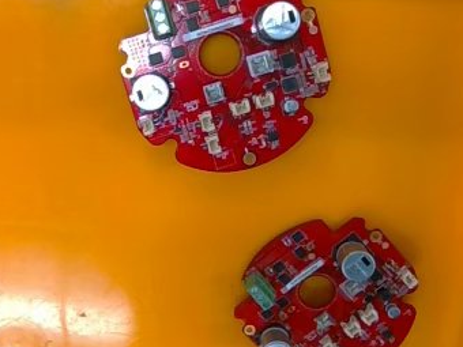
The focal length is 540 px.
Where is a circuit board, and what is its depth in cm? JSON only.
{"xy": [281, 51], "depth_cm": 24.1}
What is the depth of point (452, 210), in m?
0.273
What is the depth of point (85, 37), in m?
0.249
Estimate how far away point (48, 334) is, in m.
0.308
